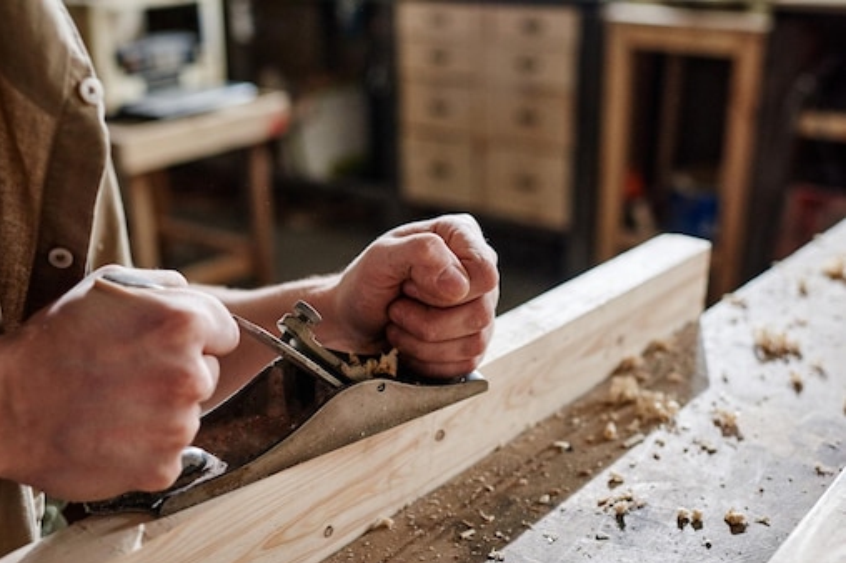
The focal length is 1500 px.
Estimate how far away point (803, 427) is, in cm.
89.4
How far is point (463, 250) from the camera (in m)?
0.822
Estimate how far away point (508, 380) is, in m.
0.879
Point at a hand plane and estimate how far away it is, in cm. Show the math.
Position in the image: (292, 415)
Endpoints: (85, 508), (478, 375)
Size in the image = sqrt((478 - 85)**2 + (508 - 375)**2) = 415 px
Real size ~ 22.0 cm
Distance = focal length * real size / size in the image = 1500 * 22.0 / 415 = 79.5 cm
